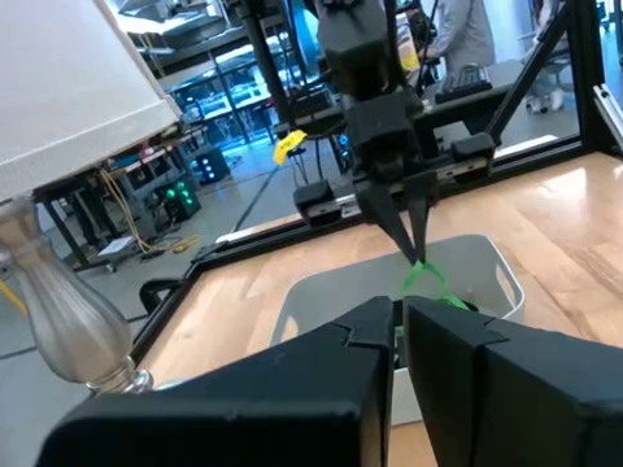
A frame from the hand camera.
| more distant: pixel (382, 180) or pixel (218, 112) | pixel (218, 112) |
| pixel (75, 149) depth | 0.2 meters |
| pixel (601, 131) z distance from camera | 0.6 meters |
